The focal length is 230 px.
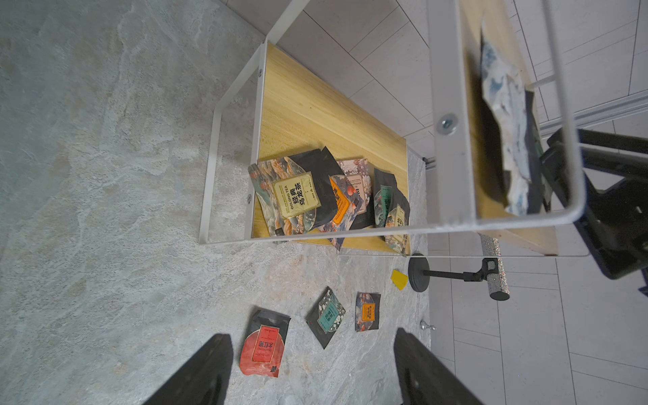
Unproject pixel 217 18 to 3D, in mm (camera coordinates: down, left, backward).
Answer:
(-301, 161, -374)

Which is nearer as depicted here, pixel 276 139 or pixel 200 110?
pixel 276 139

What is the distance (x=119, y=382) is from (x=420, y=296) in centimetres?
71.7

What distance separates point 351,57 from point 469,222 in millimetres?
532

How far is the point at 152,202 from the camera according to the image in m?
0.291

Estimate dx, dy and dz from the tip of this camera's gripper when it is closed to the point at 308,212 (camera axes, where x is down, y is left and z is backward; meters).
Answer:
(-0.051, 0.007, -0.144)

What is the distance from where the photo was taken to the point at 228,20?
0.387 metres

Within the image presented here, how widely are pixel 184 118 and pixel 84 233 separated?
17.9cm

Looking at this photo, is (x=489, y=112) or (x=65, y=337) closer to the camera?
(x=489, y=112)

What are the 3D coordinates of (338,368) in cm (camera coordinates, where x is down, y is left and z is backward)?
(29.6, -4.7, -46.1)

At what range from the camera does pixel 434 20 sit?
0.095 meters

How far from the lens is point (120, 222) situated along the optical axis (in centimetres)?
26.9

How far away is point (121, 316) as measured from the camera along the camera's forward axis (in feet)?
0.851

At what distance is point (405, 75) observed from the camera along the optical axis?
531 millimetres

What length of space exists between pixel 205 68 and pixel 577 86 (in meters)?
0.764

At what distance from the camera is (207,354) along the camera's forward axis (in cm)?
7.8

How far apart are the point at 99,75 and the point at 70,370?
30.8 cm

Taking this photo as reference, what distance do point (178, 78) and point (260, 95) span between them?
185 mm

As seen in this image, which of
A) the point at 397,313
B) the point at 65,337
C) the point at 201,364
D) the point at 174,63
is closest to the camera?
the point at 201,364

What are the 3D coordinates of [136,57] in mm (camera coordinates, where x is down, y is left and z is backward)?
(-192, 234, -297)

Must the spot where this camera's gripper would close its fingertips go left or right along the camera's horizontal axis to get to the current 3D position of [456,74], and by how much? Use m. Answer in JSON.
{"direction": "right", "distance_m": 0.054}

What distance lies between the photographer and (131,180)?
27.9cm

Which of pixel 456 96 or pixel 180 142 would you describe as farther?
pixel 180 142

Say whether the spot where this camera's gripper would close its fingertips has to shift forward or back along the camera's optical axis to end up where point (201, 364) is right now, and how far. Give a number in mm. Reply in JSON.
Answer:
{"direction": "back", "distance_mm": 22}

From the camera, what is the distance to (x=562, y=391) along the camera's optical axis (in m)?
0.539

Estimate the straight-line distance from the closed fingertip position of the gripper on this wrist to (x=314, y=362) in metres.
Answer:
0.392

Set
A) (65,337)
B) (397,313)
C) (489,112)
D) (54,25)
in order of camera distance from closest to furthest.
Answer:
(489,112) < (65,337) < (54,25) < (397,313)
